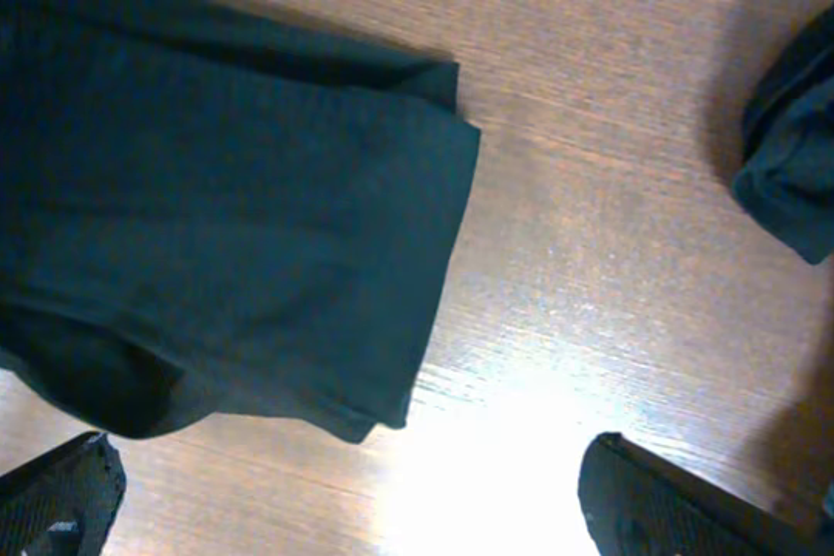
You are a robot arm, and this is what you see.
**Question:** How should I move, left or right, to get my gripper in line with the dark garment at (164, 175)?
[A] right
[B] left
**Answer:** B

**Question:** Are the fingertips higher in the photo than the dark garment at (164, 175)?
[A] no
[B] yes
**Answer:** A

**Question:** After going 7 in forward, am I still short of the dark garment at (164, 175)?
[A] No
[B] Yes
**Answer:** B

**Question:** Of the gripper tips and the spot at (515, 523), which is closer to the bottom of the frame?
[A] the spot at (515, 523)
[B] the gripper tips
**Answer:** A

